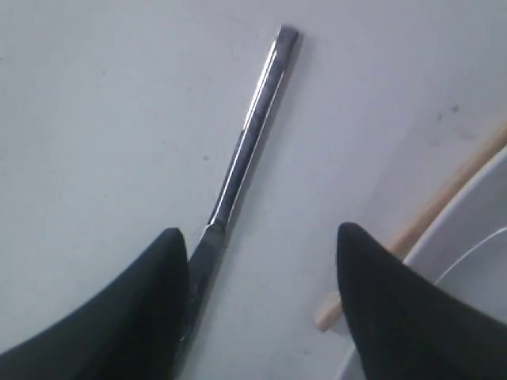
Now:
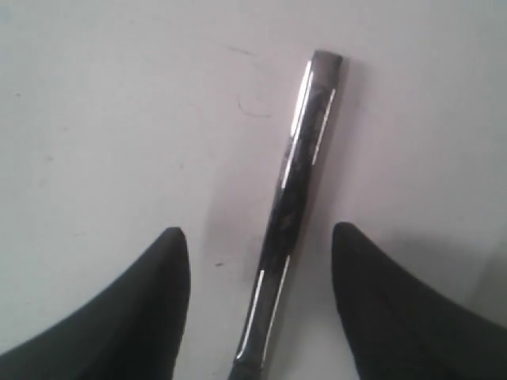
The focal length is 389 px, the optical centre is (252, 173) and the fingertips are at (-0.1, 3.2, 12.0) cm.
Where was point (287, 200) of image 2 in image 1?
[247, 137]
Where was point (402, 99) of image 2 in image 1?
[335, 70]
